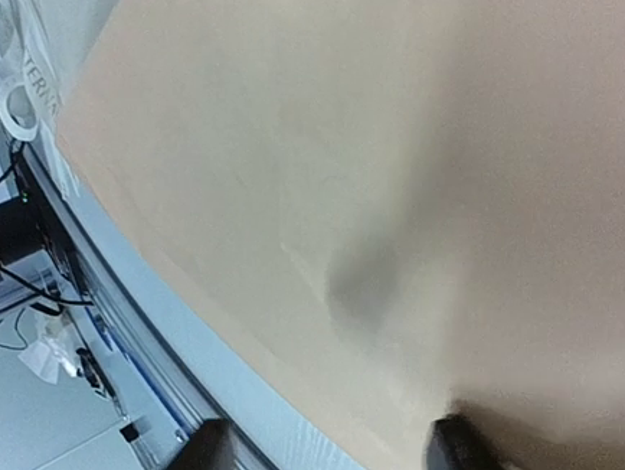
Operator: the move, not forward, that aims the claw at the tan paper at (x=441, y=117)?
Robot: right 0.017 m, then up 0.062 m
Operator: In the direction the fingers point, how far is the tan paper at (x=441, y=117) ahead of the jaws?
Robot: 0.018 m
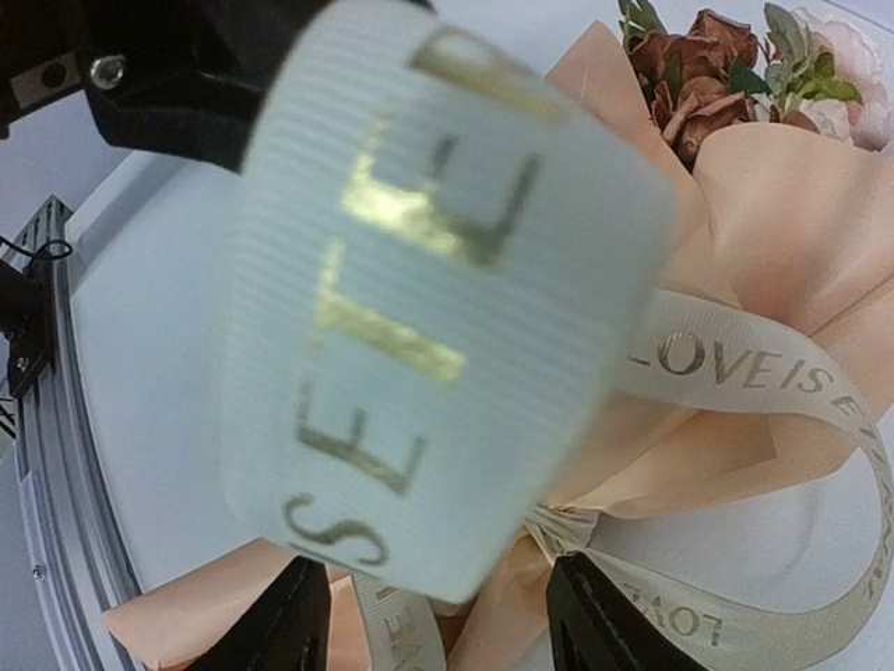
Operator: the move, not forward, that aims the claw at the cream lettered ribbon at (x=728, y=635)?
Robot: right 0.082 m, then down 0.036 m
